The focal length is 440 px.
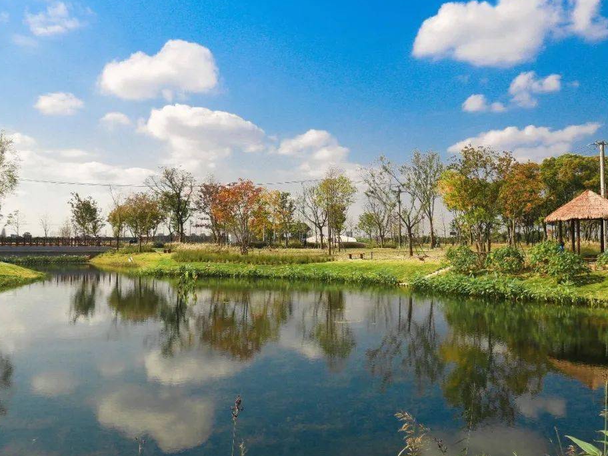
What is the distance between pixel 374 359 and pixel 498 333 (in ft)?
17.9

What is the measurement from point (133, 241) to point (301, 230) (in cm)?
2780

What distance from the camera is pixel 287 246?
200ft

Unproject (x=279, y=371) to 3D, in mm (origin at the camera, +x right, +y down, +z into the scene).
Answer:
(-617, 3632, 11189)

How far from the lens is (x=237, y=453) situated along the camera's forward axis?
691cm

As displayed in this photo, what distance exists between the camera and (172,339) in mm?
14425

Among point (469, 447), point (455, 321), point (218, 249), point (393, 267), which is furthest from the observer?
point (218, 249)

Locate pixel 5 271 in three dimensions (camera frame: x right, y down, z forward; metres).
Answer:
(-20.53, 3.01, 30.26)

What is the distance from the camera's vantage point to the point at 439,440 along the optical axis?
730 centimetres

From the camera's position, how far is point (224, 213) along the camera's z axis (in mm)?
50585

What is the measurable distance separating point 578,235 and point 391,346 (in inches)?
862

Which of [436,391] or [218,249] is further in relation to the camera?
[218,249]

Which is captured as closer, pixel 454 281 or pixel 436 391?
pixel 436 391

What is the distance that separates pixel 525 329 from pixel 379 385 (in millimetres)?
8364

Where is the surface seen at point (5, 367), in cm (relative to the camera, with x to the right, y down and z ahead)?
(-768, 357, 1132)

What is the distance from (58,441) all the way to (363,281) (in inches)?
983

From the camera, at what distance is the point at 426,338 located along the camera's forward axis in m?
14.8

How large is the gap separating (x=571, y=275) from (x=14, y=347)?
24552 millimetres

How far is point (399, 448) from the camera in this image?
7213 mm

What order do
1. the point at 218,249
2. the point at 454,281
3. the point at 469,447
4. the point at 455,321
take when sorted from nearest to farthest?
the point at 469,447, the point at 455,321, the point at 454,281, the point at 218,249

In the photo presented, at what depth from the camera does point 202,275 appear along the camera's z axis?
36311 mm

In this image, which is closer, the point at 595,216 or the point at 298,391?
the point at 298,391

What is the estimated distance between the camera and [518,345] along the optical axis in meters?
13.6
